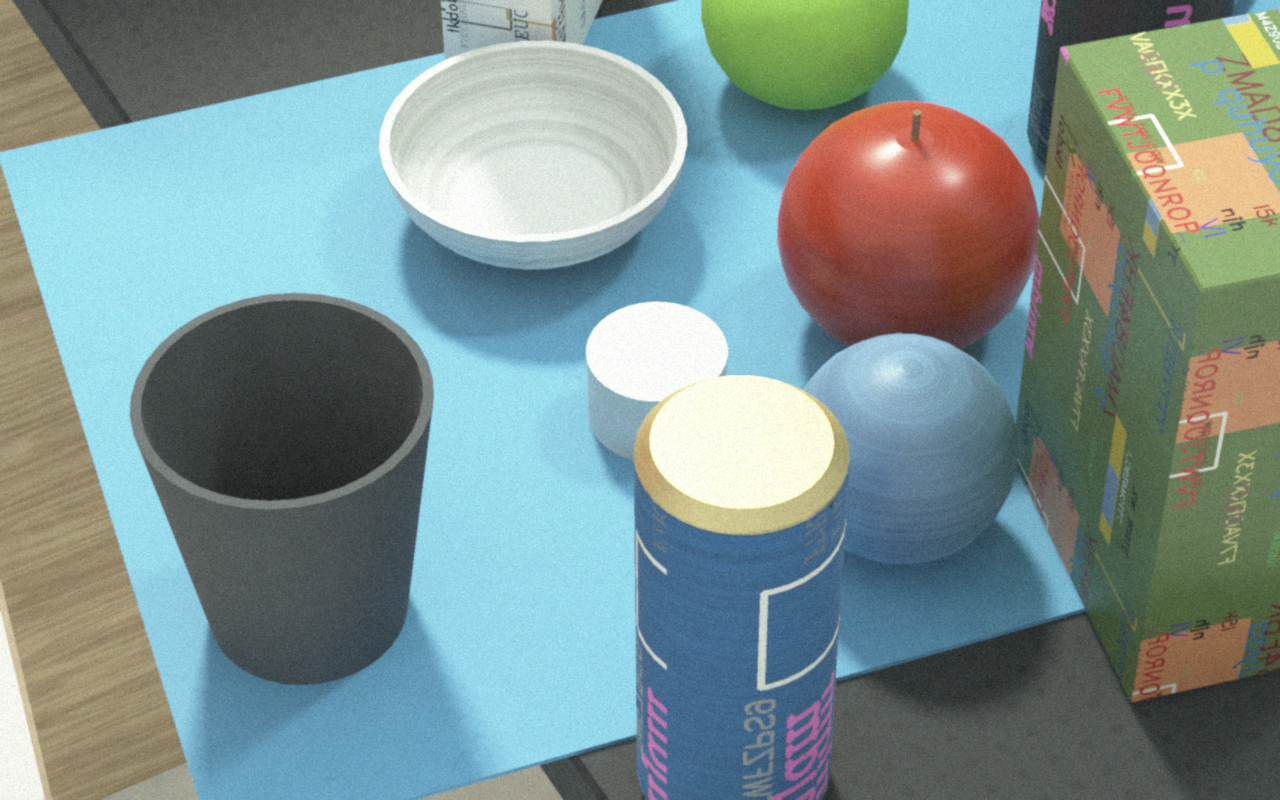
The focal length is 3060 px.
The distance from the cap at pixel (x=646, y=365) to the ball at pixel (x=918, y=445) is 4.1 inches.
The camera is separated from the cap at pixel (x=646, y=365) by 36.1 inches.
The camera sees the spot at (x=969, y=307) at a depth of 36.1 inches.
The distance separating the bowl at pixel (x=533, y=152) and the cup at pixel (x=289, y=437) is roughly 7.2 inches.
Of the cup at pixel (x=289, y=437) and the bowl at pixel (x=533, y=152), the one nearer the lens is the cup.
